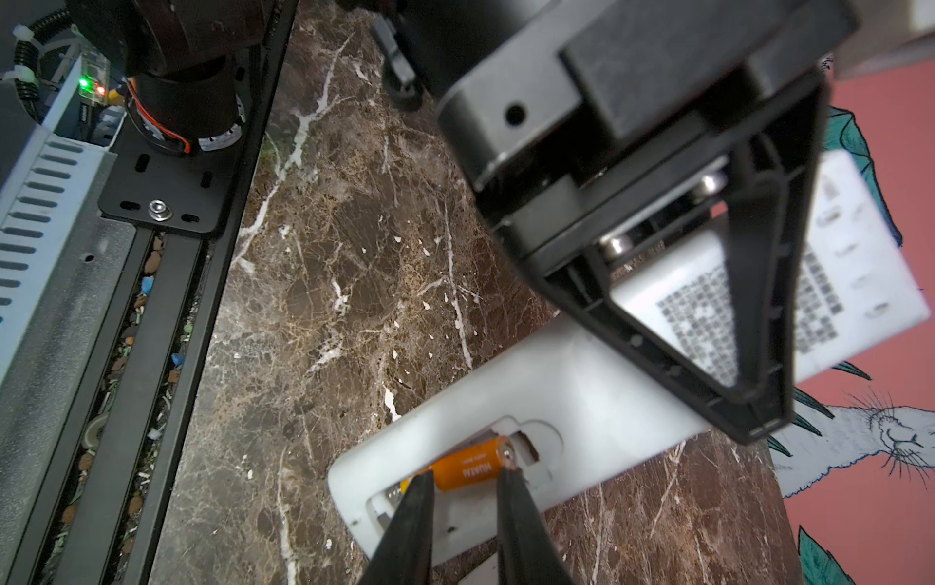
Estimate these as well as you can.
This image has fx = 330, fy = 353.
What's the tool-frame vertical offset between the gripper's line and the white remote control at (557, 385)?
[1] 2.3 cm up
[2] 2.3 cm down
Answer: [1]
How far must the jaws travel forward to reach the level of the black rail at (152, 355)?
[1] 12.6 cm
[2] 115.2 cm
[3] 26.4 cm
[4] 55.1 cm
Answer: [1]
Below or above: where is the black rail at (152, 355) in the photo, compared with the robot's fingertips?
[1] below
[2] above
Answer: [2]
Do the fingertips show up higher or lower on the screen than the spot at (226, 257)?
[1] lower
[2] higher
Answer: [1]
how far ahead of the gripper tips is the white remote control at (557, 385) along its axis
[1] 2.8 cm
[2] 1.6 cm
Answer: [2]
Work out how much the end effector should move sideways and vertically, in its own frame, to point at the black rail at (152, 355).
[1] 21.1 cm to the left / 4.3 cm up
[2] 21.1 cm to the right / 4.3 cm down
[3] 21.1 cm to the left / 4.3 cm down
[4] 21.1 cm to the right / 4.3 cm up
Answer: [3]
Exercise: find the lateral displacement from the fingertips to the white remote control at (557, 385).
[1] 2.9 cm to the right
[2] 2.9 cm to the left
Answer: [1]
